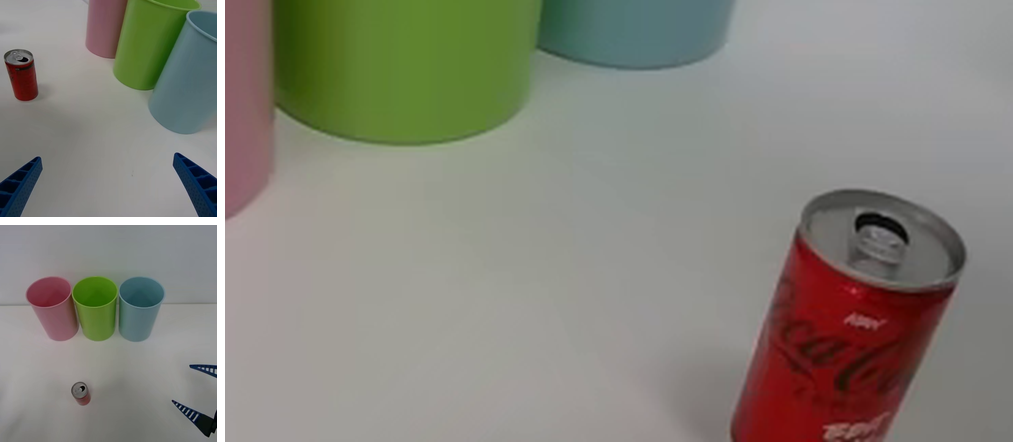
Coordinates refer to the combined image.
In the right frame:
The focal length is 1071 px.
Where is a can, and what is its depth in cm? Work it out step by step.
Pixel: (843, 342)
Edge pixels: (765, 317), (916, 373)
Size in pixels = √((916 − 765)² + (373 − 317)²) = 161 px
Actual size ≈ 5.1 cm
Depth = focal length × actual size / size in pixels = 1071 × 5.1 / 161 = 33.9 cm
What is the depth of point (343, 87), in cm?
53.4
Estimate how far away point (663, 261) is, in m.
0.494
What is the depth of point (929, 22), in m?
0.724
